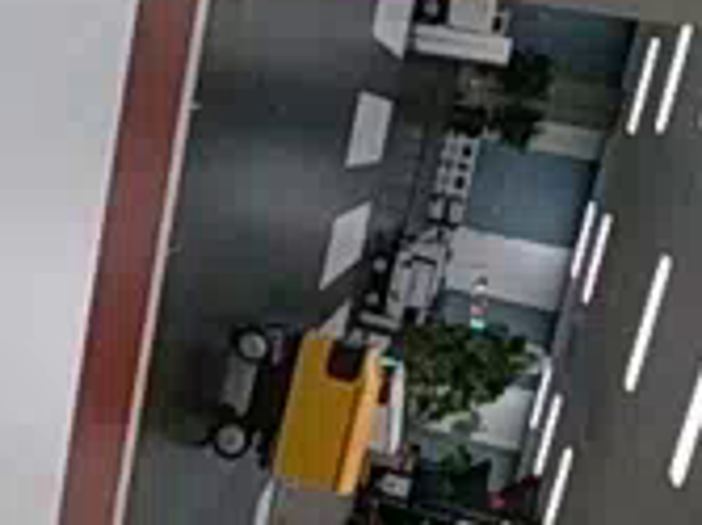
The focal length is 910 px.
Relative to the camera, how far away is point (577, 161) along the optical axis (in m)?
13.349

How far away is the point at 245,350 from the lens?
14.588 feet

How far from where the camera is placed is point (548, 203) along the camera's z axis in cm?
1347.3

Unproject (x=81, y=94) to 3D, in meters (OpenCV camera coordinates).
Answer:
(-0.152, -0.095, 0.500)

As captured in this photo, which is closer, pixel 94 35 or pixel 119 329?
pixel 94 35

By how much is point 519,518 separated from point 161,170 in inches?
175.50

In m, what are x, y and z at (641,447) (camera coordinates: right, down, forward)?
(2.355, 1.542, 7.879)

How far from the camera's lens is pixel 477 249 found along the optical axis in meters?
13.652

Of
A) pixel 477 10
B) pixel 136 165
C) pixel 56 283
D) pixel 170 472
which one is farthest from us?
pixel 477 10

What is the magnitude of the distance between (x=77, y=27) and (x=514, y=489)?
6713 mm

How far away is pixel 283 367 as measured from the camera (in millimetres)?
4604

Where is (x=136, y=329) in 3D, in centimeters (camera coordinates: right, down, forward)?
(-80.7, 25.1, 332.4)

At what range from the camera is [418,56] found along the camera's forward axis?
9.614 metres

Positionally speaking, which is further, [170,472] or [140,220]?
[170,472]

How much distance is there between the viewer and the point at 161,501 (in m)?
4.084

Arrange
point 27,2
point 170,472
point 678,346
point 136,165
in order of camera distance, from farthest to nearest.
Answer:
point 678,346 → point 170,472 → point 136,165 → point 27,2

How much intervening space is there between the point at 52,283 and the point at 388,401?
7.055 meters

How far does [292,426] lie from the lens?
440.6cm

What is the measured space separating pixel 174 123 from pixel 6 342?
9.374 feet

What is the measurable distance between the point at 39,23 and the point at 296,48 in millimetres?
4364

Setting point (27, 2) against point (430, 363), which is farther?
point (430, 363)

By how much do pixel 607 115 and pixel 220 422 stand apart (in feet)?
32.927

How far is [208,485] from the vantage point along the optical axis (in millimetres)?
4812
